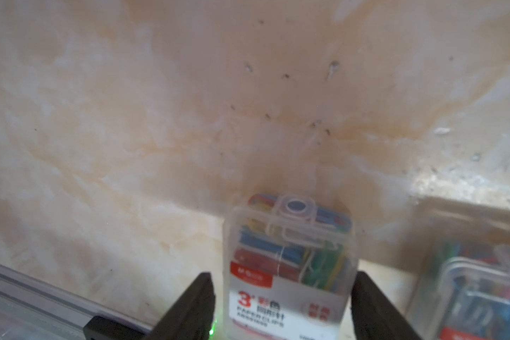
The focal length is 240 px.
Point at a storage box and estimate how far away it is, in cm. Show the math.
Location: (292, 257)
Edge pixels: (224, 277), (353, 280)
Span in the image = sqrt((353 - 224)^2 + (280 - 277)^2) = 129 px
Real span ≈ 4.9 cm
Distance from the camera = focal length * real span / span in the image = 240 * 4.9 / 129 = 9.1 cm
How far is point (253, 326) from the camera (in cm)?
10.0
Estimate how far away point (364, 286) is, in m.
0.085
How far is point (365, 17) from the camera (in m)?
0.076
